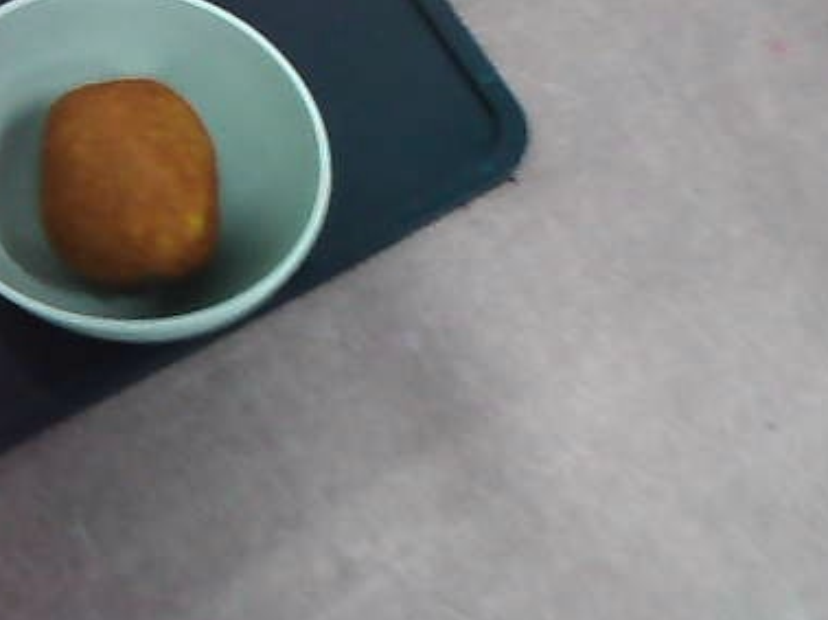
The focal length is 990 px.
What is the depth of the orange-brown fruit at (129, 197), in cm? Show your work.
Physical span ≈ 7.1 cm
Opposite edges: (129, 79), (129, 285)
Span in the image = 285 - 79 = 206 px
Distance = focal length * physical span / span in the image = 990 * 7.1 / 206 = 34.1 cm
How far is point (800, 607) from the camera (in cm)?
41.0
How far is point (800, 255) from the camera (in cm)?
45.8
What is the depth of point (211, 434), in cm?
35.9
